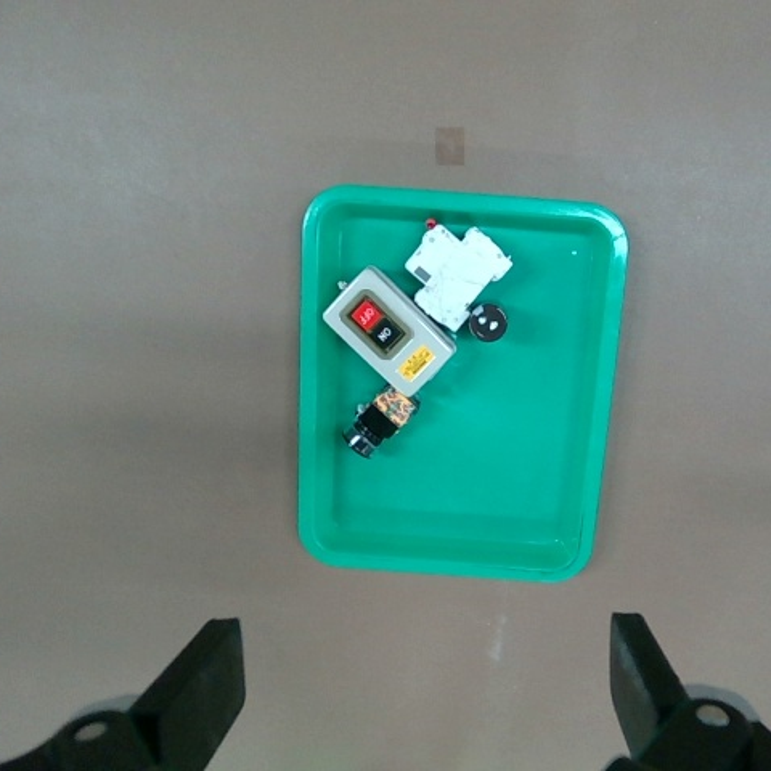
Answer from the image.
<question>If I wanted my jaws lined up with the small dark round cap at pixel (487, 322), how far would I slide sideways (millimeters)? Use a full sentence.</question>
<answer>The sideways correction needed to align the end effector with the small dark round cap at pixel (487, 322) is 24 mm to the right.</answer>
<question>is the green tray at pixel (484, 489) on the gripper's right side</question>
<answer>Yes.</answer>
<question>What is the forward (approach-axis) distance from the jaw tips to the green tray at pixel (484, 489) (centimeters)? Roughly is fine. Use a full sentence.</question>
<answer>Along where the gripper points, the separation between its tips and the green tray at pixel (484, 489) is 41 cm.</answer>
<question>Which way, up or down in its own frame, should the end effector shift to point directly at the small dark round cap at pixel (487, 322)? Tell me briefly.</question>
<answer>Shift up.</answer>
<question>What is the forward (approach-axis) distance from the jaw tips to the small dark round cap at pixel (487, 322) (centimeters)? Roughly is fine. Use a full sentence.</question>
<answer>For the fingertips to be even with the small dark round cap at pixel (487, 322), the arm must advance 34 cm.</answer>
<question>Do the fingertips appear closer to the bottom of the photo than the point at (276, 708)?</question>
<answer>No.</answer>
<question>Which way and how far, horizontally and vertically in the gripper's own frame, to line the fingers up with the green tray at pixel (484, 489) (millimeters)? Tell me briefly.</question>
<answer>Go 23 mm to the right and 63 mm down.</answer>
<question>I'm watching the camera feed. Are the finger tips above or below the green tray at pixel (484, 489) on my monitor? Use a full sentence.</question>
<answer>In the shot, the finger tips are below the green tray at pixel (484, 489).</answer>
